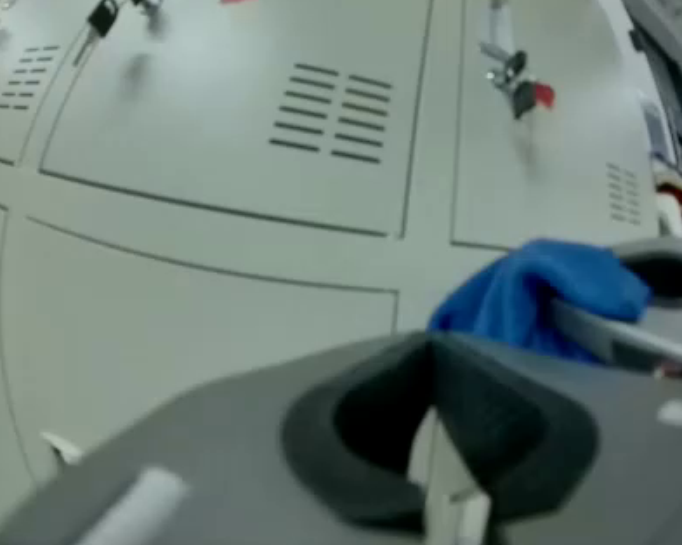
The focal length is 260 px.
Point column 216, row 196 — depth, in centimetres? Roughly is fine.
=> 14
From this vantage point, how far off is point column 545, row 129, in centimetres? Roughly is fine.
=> 15
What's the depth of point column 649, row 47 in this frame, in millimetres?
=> 924
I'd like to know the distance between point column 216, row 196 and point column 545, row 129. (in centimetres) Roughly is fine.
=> 25
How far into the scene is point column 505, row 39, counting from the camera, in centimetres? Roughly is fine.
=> 14
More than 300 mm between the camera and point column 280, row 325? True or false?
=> false
